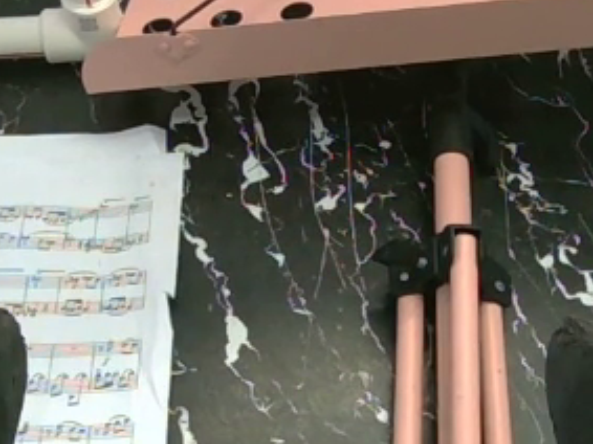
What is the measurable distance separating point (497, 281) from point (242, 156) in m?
0.167

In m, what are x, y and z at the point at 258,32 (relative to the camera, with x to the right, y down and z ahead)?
(-0.020, -0.099, 0.474)

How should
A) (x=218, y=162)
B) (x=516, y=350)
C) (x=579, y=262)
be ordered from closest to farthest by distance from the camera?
1. (x=516, y=350)
2. (x=579, y=262)
3. (x=218, y=162)

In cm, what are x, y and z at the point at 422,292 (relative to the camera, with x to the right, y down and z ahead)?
(6.3, 3.5, 45.2)

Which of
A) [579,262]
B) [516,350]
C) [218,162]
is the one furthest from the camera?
[218,162]

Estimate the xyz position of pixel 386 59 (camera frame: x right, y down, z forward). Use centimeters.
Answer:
(4.8, -8.6, 48.1)

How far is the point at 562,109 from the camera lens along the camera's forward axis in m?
0.561

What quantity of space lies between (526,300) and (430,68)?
174 mm

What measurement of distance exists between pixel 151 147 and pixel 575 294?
0.827ft

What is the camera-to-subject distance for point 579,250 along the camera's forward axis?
500 mm

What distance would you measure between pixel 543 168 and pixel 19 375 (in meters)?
0.435

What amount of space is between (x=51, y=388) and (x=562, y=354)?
0.349 metres

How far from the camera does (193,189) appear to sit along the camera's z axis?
0.519 metres

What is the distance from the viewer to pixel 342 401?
44.5 cm

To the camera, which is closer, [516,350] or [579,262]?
[516,350]

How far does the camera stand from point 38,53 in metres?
0.561

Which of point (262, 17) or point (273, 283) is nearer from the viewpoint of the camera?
point (273, 283)

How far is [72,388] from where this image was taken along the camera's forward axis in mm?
443

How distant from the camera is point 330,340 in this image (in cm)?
46.4

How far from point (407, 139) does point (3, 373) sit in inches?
16.86

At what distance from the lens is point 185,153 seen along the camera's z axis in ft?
1.751

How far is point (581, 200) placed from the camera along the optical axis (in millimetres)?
519
